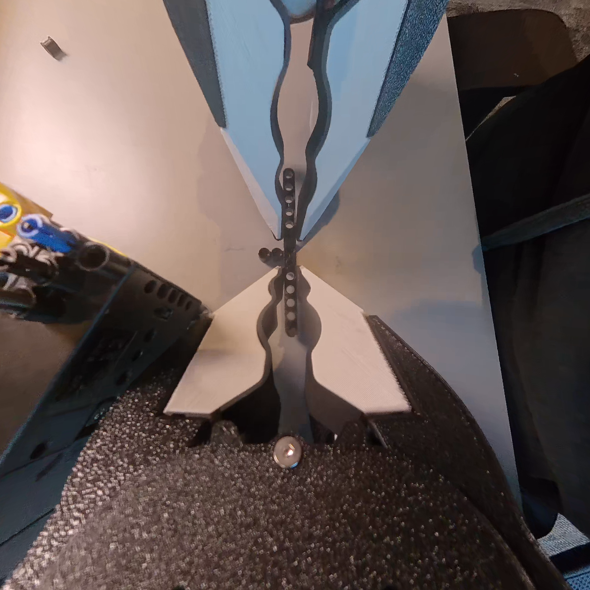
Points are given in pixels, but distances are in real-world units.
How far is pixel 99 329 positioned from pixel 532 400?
22.7 cm

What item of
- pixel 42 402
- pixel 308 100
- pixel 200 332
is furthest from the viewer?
pixel 308 100

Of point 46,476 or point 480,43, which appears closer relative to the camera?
point 46,476

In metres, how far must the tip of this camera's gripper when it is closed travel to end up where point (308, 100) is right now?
0.134

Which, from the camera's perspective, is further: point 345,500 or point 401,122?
point 401,122

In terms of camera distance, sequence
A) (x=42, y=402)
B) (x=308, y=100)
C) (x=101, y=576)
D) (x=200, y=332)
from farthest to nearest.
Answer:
(x=308, y=100)
(x=200, y=332)
(x=42, y=402)
(x=101, y=576)

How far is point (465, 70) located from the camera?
269 mm

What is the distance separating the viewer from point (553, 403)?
145mm

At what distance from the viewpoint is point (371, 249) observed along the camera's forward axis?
0.172 meters

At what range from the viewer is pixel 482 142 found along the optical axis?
0.202 metres

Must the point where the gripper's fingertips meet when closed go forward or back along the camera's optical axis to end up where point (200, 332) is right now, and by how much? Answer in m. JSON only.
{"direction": "back", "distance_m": 0.064}

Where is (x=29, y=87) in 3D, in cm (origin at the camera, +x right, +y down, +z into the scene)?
(-18.2, -14.2, 16.9)

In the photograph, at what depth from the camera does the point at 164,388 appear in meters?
0.069

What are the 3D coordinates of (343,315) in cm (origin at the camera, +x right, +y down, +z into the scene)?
(1.9, 0.8, 9.8)

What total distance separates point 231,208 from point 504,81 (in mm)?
344

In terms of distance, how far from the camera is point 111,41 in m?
0.178

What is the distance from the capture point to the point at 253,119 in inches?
3.94

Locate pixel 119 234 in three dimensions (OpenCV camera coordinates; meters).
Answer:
(-0.115, -0.039, 0.161)

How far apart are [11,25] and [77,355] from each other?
0.899ft

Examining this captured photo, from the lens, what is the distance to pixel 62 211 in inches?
6.31

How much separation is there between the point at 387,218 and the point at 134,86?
0.202 metres

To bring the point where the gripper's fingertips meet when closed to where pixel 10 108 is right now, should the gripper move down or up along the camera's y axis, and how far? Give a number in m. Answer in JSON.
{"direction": "up", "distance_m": 0.111}

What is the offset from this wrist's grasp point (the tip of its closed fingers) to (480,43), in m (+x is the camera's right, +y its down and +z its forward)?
(0.205, -0.264, 0.121)

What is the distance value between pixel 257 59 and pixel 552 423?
0.238 metres

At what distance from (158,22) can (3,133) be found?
0.133 meters

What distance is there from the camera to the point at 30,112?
0.167 m

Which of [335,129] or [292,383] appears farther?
[292,383]
